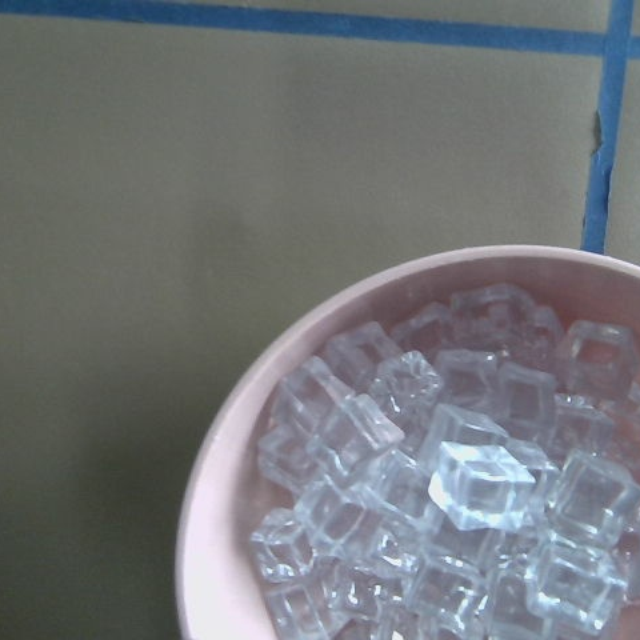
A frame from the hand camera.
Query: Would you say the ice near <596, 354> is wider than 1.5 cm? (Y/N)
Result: Y
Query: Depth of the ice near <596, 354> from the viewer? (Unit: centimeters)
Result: 23 cm
